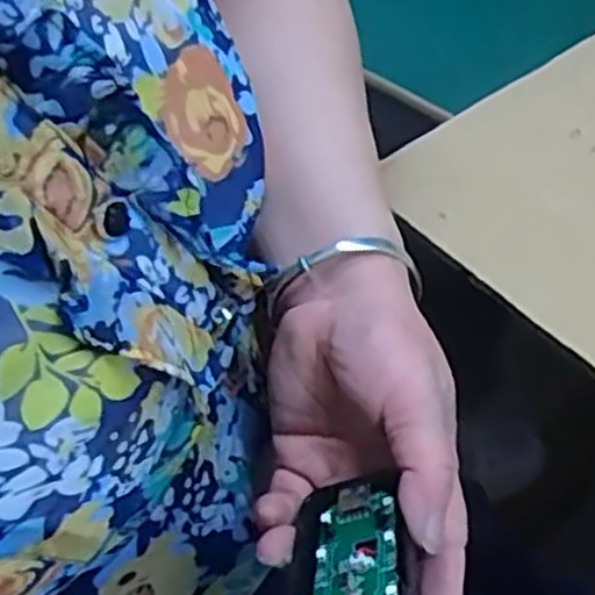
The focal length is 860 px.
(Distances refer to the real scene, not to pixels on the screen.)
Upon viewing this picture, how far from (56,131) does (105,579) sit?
0.182 metres

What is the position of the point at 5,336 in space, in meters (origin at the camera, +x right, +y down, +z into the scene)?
(-0.078, 0.011, 0.243)

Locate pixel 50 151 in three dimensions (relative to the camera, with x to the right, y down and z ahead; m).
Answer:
(-0.068, -0.040, 0.254)

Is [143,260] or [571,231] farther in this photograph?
[571,231]

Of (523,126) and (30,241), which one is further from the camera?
(523,126)

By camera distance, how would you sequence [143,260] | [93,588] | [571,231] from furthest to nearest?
[571,231] → [93,588] → [143,260]

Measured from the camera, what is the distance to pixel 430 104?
1.515 feet

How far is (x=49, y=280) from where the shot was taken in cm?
25.4

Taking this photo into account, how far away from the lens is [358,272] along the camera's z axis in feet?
1.092

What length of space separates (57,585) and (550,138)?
0.304 metres

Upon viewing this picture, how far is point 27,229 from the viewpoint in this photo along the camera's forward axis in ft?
0.821

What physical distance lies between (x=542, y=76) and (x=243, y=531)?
0.924 feet

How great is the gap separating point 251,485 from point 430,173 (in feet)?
0.550

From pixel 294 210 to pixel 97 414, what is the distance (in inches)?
5.12

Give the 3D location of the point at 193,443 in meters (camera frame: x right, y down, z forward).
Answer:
(-0.042, 0.060, 0.355)

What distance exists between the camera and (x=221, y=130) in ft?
1.011

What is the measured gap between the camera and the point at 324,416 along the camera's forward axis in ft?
1.107

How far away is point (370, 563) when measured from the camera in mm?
291

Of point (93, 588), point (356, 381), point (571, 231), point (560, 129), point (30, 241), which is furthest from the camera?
point (560, 129)

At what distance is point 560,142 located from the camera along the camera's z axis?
427 millimetres

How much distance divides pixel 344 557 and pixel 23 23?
0.192 meters

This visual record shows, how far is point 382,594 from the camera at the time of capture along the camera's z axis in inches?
11.03

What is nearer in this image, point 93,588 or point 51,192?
point 51,192
